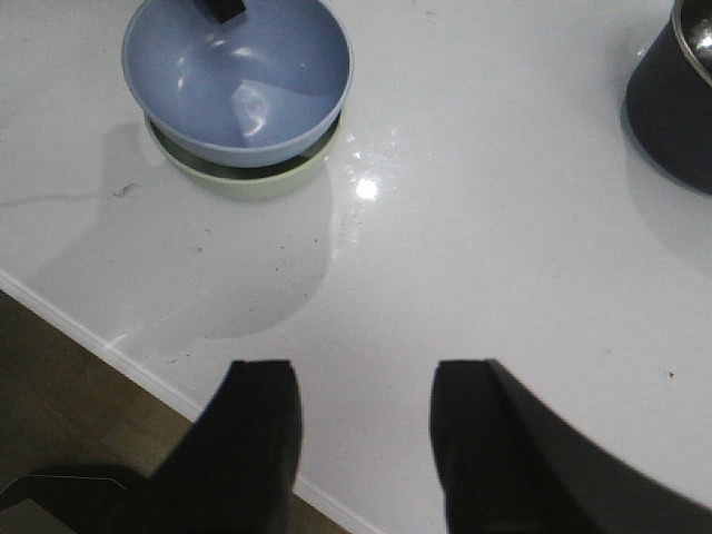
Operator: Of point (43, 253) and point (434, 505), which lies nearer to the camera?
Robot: Point (434, 505).
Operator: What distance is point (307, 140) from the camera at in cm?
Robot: 33.6 centimetres.
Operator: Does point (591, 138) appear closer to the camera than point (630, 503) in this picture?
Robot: No.
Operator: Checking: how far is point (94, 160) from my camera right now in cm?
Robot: 41.2 centimetres.
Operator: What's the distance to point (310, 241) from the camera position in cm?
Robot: 39.5 centimetres.
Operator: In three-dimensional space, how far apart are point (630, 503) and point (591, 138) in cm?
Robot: 43.6 centimetres.
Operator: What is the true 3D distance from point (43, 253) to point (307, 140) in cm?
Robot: 20.1 centimetres.
